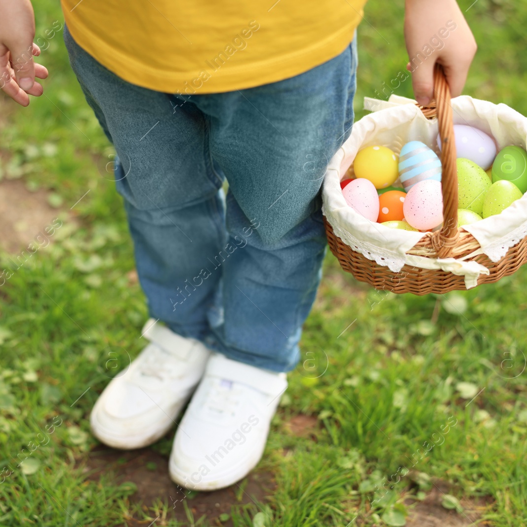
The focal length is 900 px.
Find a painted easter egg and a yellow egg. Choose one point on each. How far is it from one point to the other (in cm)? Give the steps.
Painted easter egg: at (473, 145), depth ≈ 97.4 cm
Yellow egg: at (377, 166), depth ≈ 98.1 cm
Offset across the image ≈ 10.5 cm
Depth offset = 98.1 - 97.4 = 0.7 cm
Straight-line distance = sqrt(offset across the image^2 + depth offset^2) = sqrt(10.5^2 + 0.7^2) = 10.5 cm
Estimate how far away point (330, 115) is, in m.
0.828
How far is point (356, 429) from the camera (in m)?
1.102
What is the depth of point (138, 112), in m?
0.860
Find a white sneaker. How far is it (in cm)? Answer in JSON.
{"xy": [225, 424], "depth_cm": 106.9}
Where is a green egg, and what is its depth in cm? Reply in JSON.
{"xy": [471, 185], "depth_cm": 95.9}
